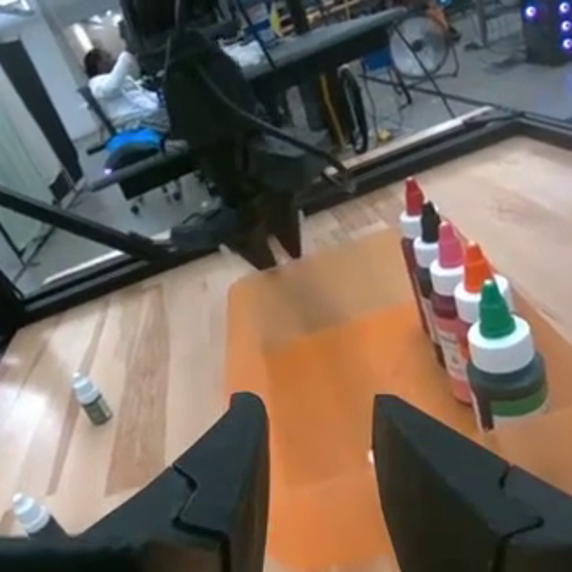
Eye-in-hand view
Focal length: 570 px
The sideways correction needed to align the end effector with the small white-capped bottle @ (x=88, y=394) is 6in left.
Lining my fingers up with the white cap @ (x=503, y=356) takes a sideways move of 4in right.
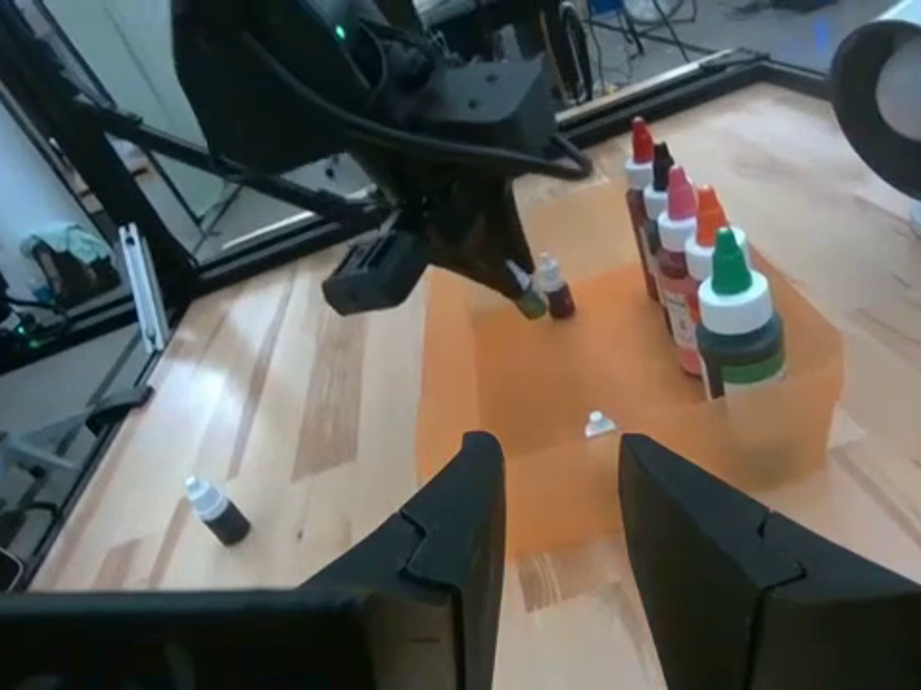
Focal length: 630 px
The sideways correction needed to align the end effector with the small bottle @ (x=217, y=510) is 7in left.
